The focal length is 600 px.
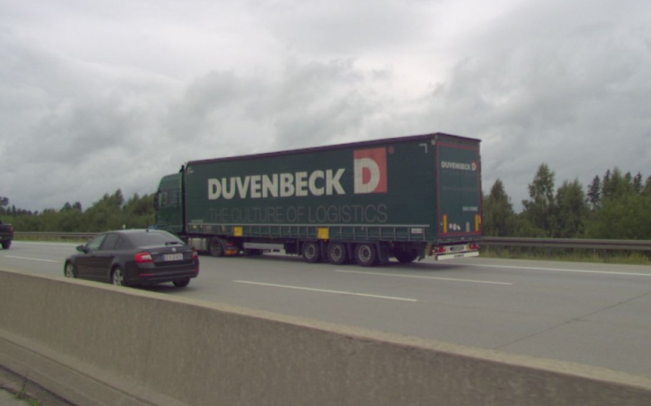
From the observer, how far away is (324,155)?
20.6m

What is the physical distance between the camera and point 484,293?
12.9 meters

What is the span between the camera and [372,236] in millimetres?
19129

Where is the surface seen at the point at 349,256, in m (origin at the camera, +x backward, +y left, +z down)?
(-20.08, -0.84, 1.77)

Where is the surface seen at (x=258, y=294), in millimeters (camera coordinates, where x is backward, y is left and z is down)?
(-13422, 1460, 1997)

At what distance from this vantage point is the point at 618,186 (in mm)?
53336

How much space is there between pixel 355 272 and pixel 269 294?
542cm

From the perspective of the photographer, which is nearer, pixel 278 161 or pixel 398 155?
pixel 398 155

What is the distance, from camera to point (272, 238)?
2270cm

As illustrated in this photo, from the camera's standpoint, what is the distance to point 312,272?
18242 mm

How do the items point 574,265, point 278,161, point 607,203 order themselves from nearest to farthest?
point 574,265
point 278,161
point 607,203

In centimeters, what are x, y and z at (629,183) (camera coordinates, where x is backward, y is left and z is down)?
(-5709, -3024, -184)

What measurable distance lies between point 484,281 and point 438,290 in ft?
6.76

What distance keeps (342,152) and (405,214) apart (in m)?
3.28

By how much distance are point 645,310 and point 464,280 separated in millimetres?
5700

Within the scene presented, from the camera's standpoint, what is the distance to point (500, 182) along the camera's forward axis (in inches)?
644

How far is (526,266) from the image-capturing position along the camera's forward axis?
1868 centimetres

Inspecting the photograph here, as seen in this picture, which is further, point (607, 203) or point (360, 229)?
point (607, 203)

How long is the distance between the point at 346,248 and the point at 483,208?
5.51 m

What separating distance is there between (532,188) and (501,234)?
7.51ft

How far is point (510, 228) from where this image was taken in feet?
54.6

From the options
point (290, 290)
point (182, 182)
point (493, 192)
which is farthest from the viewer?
point (182, 182)

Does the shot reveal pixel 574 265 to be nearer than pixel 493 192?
No
